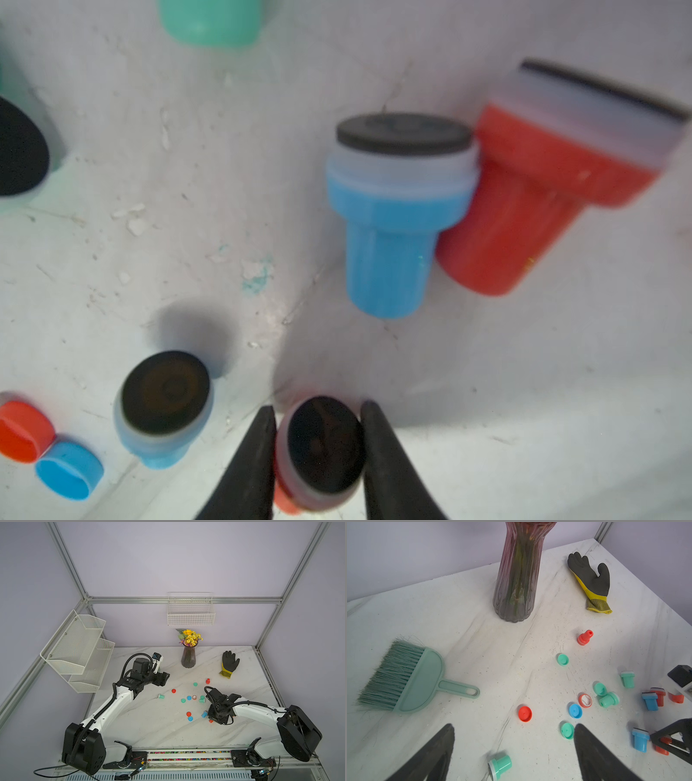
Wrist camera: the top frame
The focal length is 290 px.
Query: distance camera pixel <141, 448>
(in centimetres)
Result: 7.5cm, roughly.
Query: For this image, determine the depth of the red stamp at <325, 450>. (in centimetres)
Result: That's 8.0cm.
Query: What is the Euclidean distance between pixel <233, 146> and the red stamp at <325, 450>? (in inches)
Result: Estimated: 3.1in.
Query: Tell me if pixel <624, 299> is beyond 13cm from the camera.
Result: no
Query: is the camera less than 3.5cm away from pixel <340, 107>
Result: no
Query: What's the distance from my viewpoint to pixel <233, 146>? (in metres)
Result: 0.068m, roughly.
